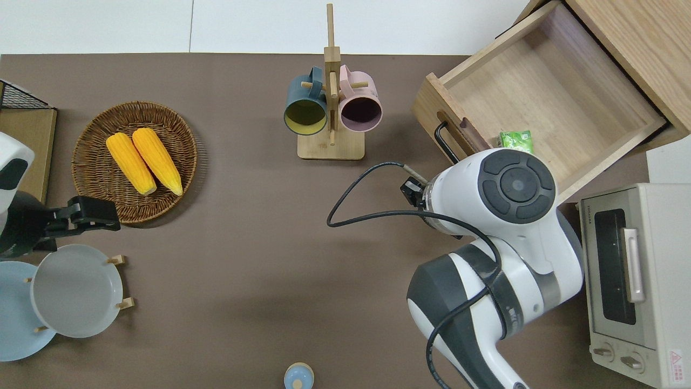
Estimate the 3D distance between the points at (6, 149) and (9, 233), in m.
0.084
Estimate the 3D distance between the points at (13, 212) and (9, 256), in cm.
5.5
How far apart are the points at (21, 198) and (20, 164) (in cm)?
5.7
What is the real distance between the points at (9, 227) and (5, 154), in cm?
7.4
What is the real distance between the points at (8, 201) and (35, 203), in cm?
5.3
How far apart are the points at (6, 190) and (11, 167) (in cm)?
2.3
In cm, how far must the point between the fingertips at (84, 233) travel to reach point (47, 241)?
4.4
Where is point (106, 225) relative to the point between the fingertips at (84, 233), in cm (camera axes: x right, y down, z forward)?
5.6, -1.5, -3.9
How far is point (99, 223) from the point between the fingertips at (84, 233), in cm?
7.2
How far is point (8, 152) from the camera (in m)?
0.343
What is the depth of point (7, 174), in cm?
34.2
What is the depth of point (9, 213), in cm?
36.6
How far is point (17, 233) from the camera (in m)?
0.373
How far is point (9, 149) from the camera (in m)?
0.343
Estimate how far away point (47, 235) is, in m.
0.429
